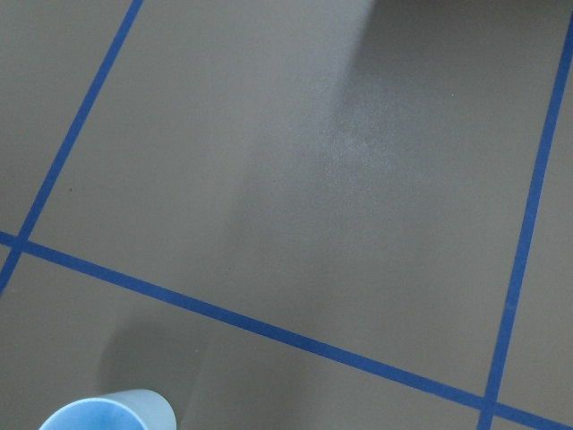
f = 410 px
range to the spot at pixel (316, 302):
13.2 inches
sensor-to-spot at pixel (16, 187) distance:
14.0 inches
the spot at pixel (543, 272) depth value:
13.4 inches
